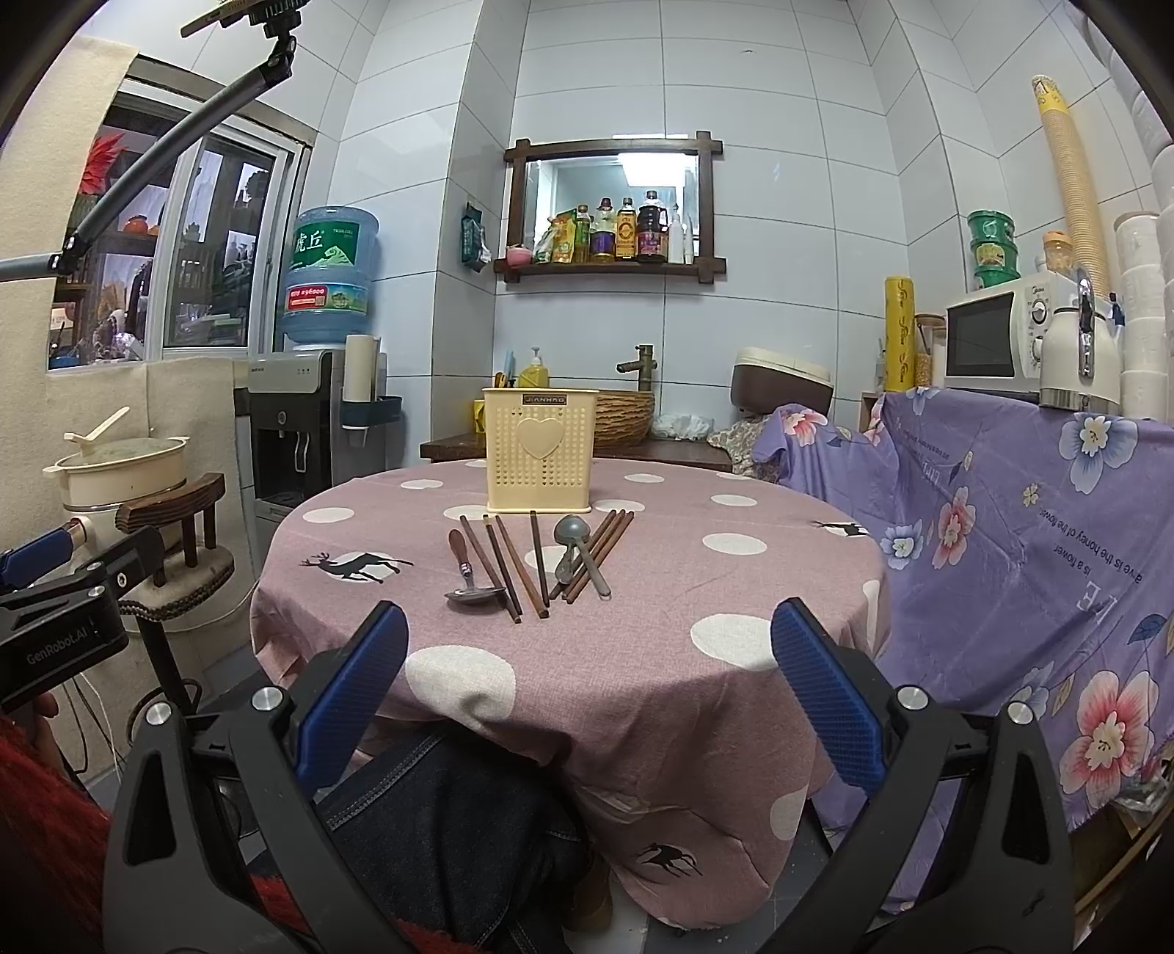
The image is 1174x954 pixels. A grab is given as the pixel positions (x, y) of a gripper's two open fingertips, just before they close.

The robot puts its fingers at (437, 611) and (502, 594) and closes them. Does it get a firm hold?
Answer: No

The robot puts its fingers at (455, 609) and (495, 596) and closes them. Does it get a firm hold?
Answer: No

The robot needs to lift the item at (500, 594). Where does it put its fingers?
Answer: [[476, 585], [486, 621]]

